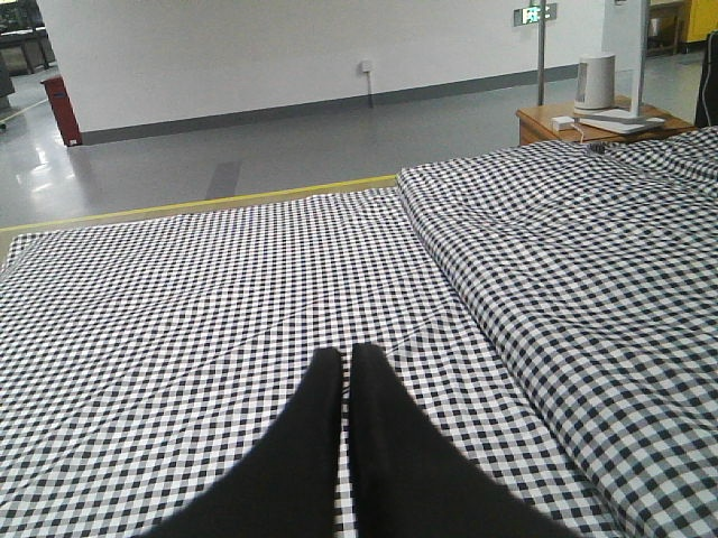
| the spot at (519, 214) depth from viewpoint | 112.4 centimetres |
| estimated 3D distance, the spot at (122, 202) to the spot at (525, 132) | 239.7 centimetres |
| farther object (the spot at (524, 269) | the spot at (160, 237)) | The spot at (160, 237) |
